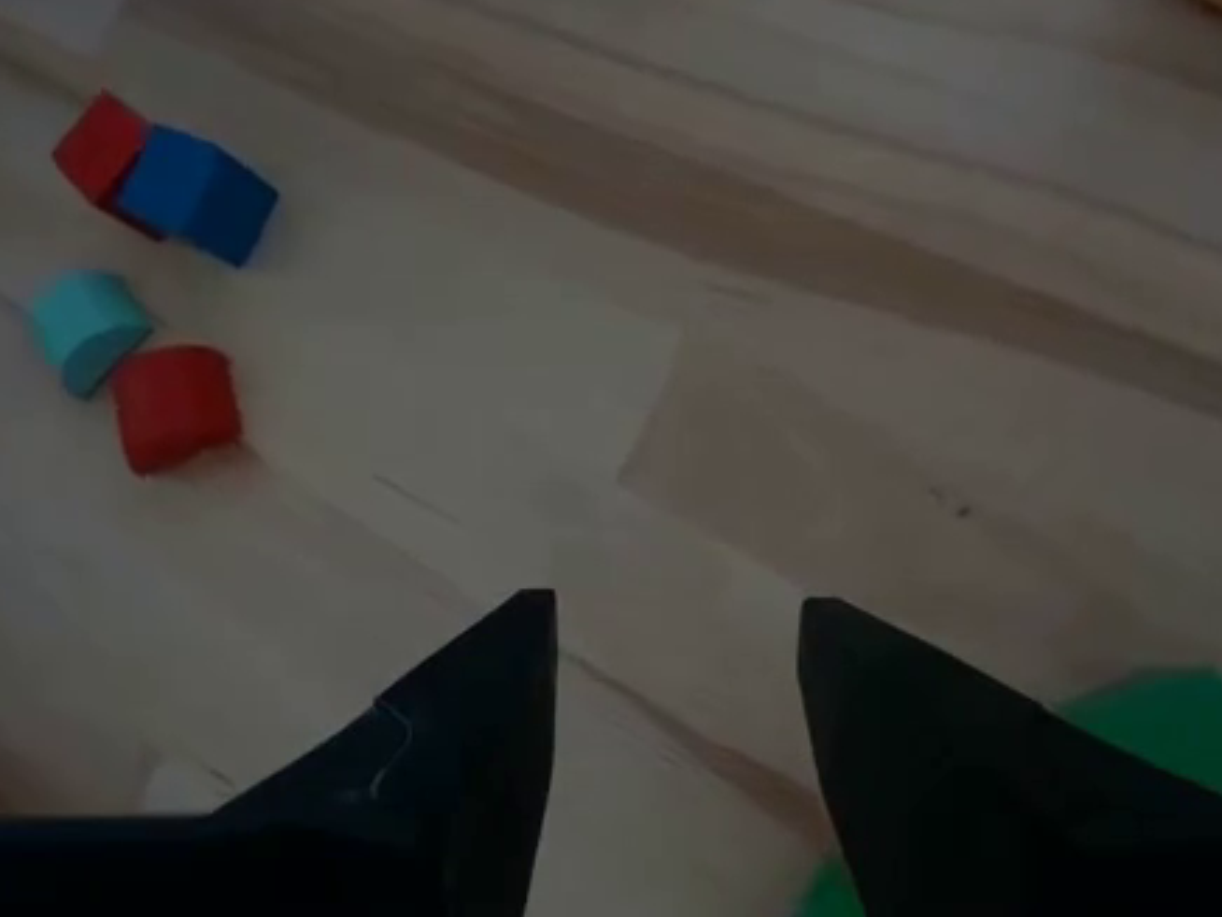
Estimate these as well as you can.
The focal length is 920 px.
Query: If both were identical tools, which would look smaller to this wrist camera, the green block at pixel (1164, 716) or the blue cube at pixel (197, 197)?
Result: the blue cube
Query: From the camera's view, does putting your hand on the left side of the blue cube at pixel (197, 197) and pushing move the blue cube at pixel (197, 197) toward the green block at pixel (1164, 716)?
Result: yes
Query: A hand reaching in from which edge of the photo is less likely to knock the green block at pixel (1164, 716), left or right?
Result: left
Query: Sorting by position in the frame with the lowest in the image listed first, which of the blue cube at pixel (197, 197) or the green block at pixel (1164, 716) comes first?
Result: the green block
